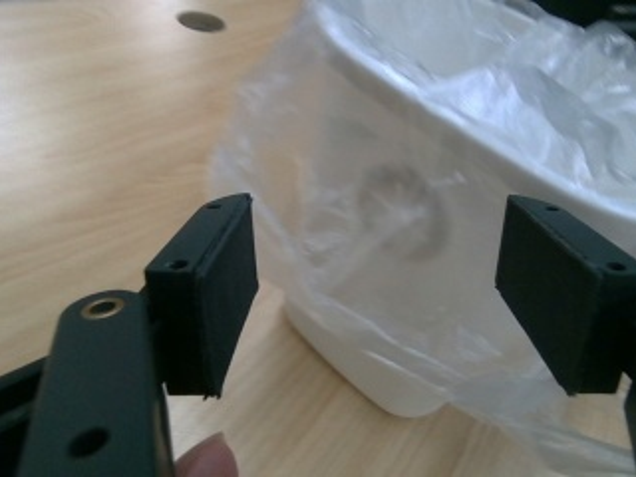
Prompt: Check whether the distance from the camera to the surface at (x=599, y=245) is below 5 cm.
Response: No

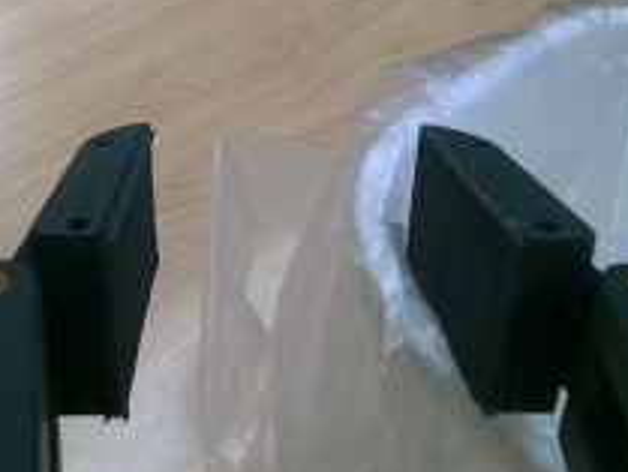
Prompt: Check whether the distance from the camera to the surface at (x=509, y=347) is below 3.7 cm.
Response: No

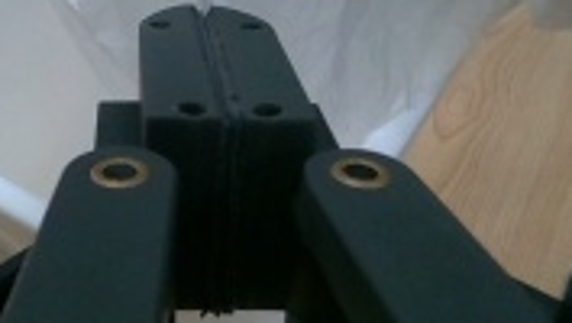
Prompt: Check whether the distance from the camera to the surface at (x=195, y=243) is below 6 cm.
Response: No

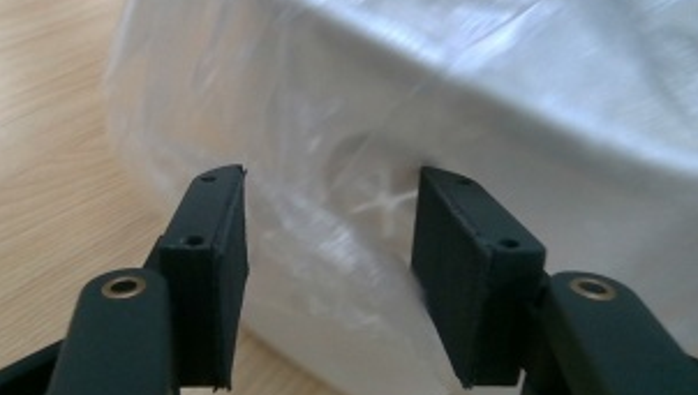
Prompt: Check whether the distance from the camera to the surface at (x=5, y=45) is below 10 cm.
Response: No

